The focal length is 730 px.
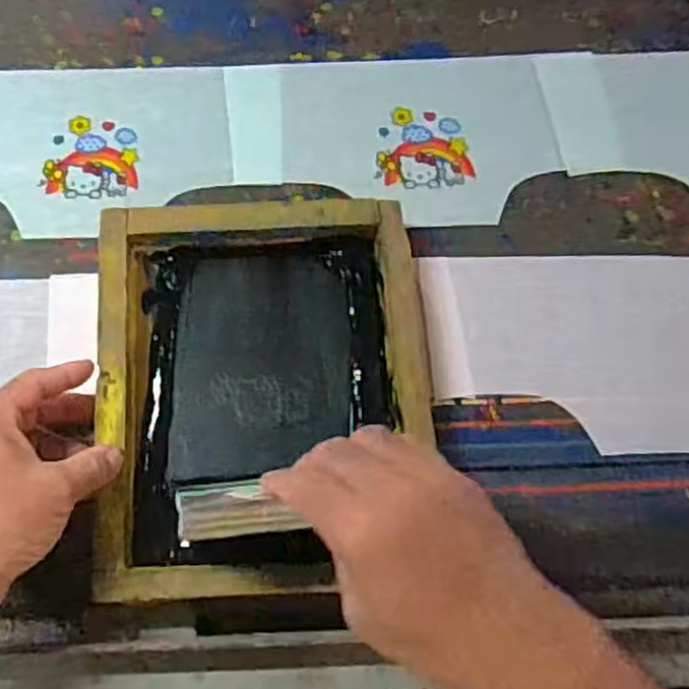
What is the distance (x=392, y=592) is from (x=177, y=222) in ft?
0.98

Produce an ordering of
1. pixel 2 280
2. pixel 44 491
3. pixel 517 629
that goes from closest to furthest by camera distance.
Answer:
1. pixel 517 629
2. pixel 44 491
3. pixel 2 280

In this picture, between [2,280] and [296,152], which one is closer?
[2,280]

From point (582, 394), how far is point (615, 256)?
12.2 cm

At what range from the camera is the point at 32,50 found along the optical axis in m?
0.60

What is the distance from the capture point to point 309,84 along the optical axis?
2.036 feet

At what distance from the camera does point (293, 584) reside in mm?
466

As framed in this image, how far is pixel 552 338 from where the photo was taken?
1.949 ft

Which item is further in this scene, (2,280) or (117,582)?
(2,280)

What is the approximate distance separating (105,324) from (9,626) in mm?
222

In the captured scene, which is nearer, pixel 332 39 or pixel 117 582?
pixel 117 582

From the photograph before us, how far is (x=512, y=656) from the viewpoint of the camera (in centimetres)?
35.6

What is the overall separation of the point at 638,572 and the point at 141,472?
0.35 meters

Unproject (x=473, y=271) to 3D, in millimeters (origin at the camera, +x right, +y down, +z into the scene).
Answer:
(96, -59, 592)

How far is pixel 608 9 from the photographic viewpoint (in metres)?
0.70

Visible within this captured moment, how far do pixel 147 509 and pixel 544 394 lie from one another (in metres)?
0.30

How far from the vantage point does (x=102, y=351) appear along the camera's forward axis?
1.593 feet

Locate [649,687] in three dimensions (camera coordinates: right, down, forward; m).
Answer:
(0.132, 0.151, 0.368)

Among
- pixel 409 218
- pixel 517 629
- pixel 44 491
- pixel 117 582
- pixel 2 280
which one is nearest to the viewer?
pixel 517 629

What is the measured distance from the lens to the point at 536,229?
2.009 ft

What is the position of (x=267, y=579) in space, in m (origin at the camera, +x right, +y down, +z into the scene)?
(-0.051, 0.145, 0.467)

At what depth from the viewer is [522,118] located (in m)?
0.64
